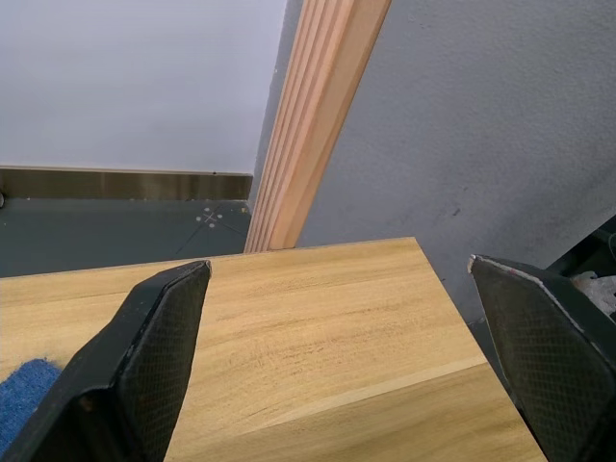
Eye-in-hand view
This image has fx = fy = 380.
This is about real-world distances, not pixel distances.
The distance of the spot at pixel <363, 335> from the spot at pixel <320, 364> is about 3.9 cm.
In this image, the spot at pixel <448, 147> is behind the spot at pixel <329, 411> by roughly 36.3 cm.
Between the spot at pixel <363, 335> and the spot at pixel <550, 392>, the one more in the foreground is the spot at pixel <550, 392>.
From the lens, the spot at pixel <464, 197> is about 70.1 cm away.
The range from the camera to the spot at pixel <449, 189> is 67.7 cm.
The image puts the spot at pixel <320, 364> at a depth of 25.4 cm.
